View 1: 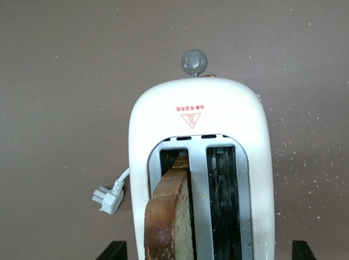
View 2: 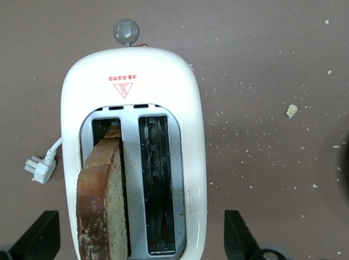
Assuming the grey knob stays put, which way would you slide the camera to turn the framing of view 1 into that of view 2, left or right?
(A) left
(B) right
B
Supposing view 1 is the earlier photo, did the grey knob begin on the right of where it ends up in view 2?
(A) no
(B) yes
B
